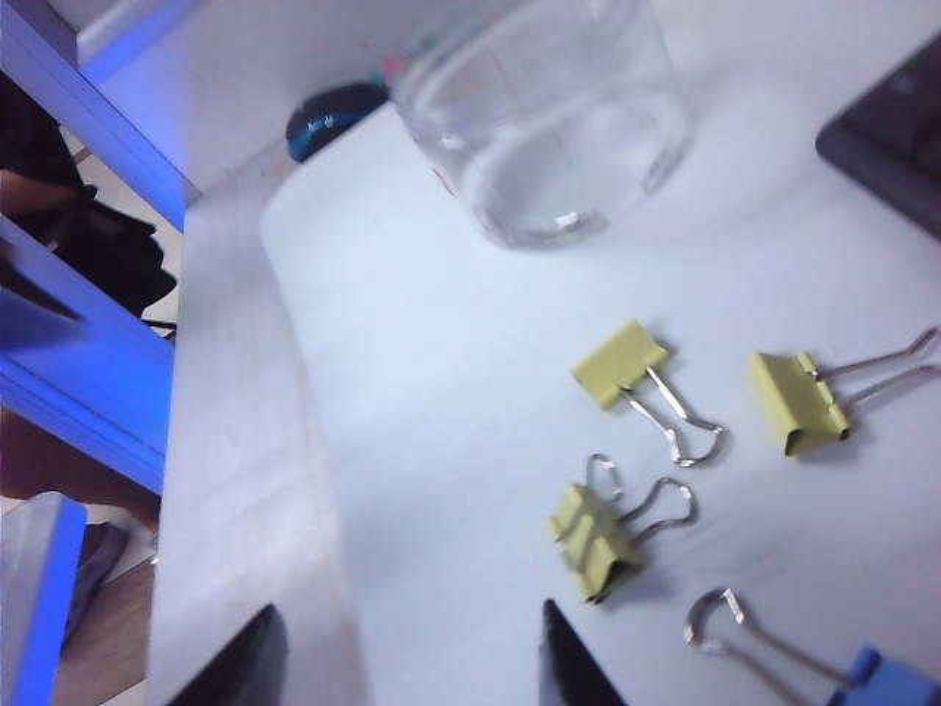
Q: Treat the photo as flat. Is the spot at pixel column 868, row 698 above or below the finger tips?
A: Below.
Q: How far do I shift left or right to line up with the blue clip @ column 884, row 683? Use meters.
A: Right by 0.084 m.
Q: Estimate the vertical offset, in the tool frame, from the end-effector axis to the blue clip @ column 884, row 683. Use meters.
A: Down by 0.035 m.
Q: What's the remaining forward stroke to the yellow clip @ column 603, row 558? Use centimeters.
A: 5.3 cm.
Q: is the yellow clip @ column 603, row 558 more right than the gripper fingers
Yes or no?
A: Yes.
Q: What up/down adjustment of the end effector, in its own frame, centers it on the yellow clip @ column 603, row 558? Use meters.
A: Down by 0.049 m.
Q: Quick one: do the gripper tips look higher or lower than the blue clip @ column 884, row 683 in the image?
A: Higher.
